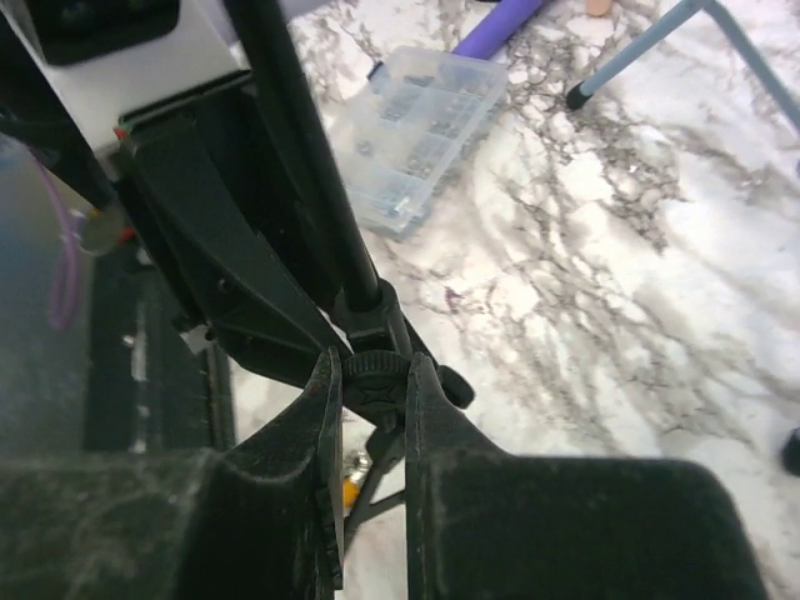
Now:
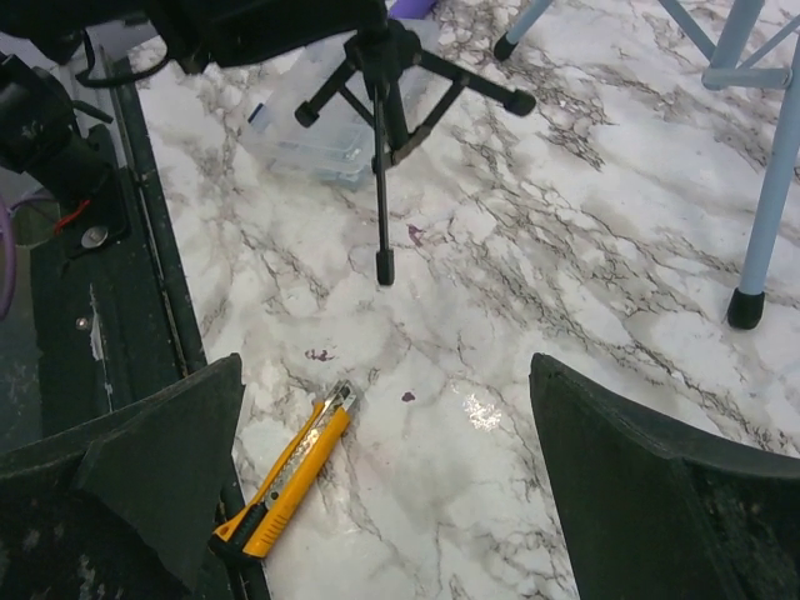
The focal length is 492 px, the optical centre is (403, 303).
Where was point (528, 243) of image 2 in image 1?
[568, 328]
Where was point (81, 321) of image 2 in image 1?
[126, 338]
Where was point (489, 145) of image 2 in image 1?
[544, 208]
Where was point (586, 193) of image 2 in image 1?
[642, 279]
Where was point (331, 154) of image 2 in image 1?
[377, 205]
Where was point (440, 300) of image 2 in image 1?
[467, 377]
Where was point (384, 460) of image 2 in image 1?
[384, 541]
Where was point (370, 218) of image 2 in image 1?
[409, 273]
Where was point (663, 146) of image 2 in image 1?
[739, 235]
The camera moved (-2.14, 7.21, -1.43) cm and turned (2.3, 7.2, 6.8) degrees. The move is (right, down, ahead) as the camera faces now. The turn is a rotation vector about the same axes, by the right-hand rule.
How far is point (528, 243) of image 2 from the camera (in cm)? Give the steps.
Same point in image 1: (568, 328)
Lens distortion: small
With the camera's turn undone = (568, 328) rotated by (-2.3, -7.2, -6.8) degrees = (505, 331)
Parallax in y = 331 - 243 = 88 px
Pixels from centre = 331 - 303 = 28 px
Depth = (focal length * move down - pixels from centre * move ahead) / parallax = (492 * 7.21 - 28 * (-1.43)) / 88 = (3547.32 - (-40.04)) / 88 = 3587.36 / 88 = 40.8 cm
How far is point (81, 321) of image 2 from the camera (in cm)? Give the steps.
Same point in image 1: (126, 338)
Lens distortion: small
With the camera's turn undone = (126, 338) rotated by (-2.3, -7.2, -6.8) degrees = (44, 401)
Parallax in y = 401 - 321 = 80 px
Pixels from centre = 401 - 303 = 98 px
Depth = (focal length * move down - pixels from centre * move ahead) / parallax = (492 * 7.21 - 98 * (-1.43)) / 80 = (3547.32 - (-140.14)) / 80 = 3687.46 / 80 = 46.1 cm
